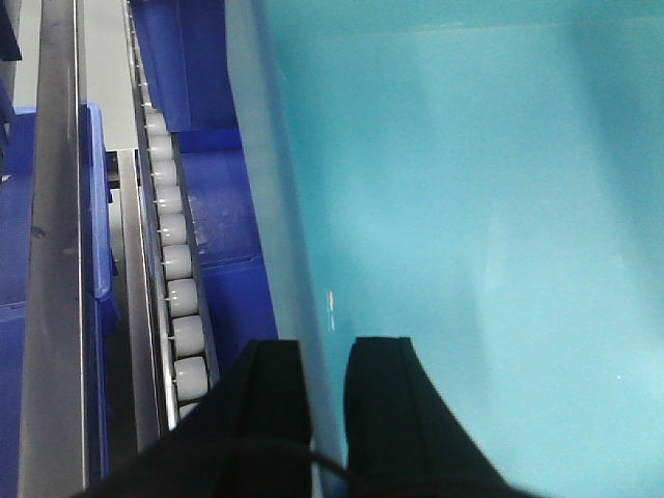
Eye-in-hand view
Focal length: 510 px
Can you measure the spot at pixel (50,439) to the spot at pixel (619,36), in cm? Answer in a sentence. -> As the crow flies, the spot at pixel (50,439) to the spot at pixel (619,36) is 37.4 cm.
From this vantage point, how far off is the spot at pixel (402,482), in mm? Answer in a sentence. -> From the lens, the spot at pixel (402,482) is about 68 mm away.
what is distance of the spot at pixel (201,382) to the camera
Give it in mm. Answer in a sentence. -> From where the picture was taken, the spot at pixel (201,382) is about 405 mm away.
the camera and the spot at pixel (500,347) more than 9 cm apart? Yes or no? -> Yes.
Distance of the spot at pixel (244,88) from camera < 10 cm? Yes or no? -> No.
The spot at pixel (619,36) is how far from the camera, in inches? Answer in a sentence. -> Measured from the camera, the spot at pixel (619,36) is 9.5 in away.
